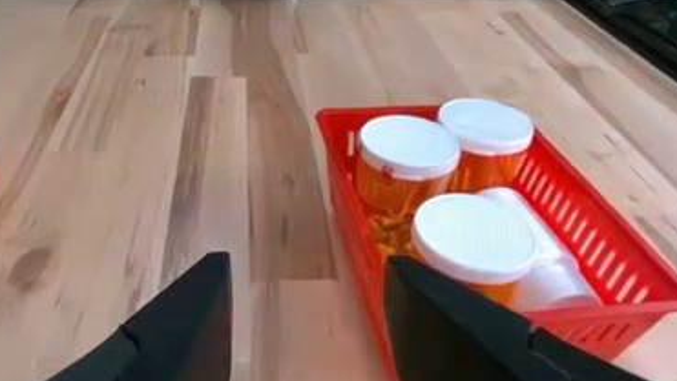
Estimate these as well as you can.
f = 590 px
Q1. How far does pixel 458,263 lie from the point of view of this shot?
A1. Roughly 21.7 centimeters from the viewpoint.

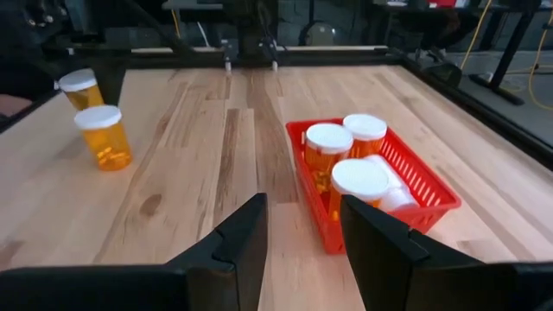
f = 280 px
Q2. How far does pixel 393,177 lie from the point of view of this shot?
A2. Roughly 26.1 centimeters from the viewpoint.

